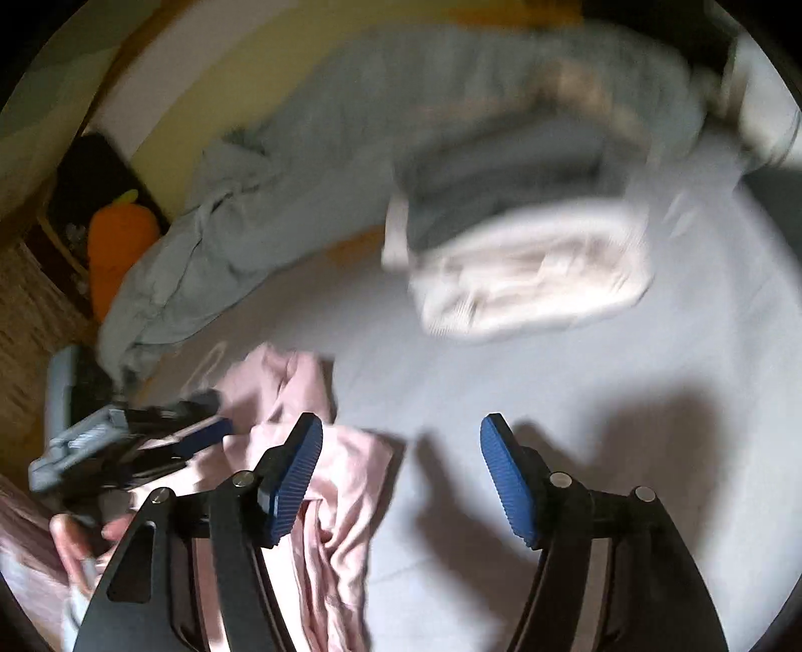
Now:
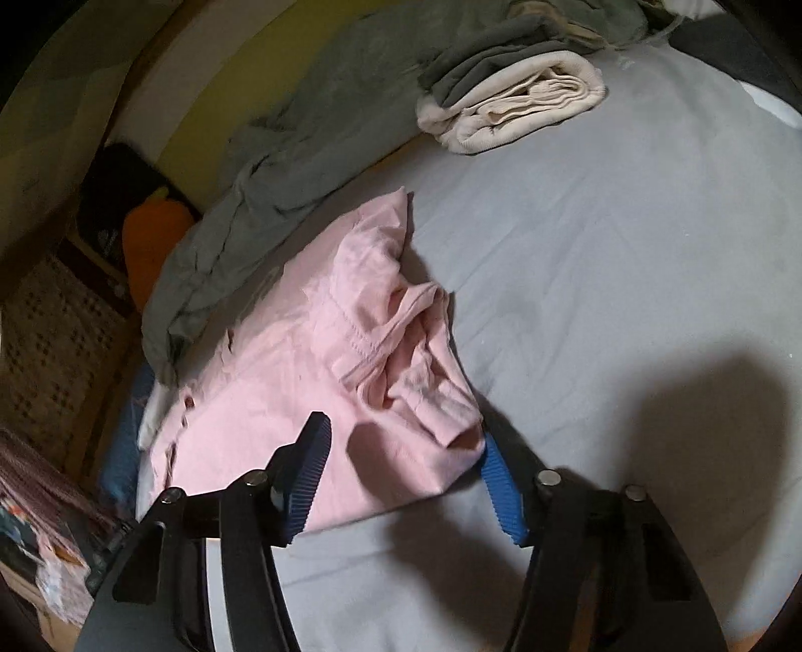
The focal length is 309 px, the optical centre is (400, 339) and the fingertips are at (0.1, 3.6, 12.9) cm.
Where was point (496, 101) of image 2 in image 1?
[490, 271]
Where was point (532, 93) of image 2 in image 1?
[545, 265]
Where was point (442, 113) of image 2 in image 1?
[413, 258]
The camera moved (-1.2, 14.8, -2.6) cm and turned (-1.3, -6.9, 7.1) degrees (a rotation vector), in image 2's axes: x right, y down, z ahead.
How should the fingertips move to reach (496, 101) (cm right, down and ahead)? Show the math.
Match in image 1: (490, 271)
Lens distortion: too large to triangulate
Depth ~ 19.4 cm
Right of the camera ~ 8.2 cm
Down from the camera ~ -20.2 cm
Offset = (right, down, depth) - fingertips = (8.2, -20.2, 19.4) - (0.1, 3.6, 12.9) = (8.1, -23.8, 6.5) cm
Between the fingers? no
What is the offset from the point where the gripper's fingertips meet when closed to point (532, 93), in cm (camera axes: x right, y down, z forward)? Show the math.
Match in image 1: (545, 265)
Lens distortion: too large to triangulate
Depth ~ 17.6 cm
Right of the camera ~ 10.9 cm
Down from the camera ~ -20.3 cm
Offset = (right, down, depth) - fingertips = (10.9, -20.3, 17.6) - (0.1, 3.6, 12.9) = (10.8, -23.9, 4.7) cm
Between the fingers? no
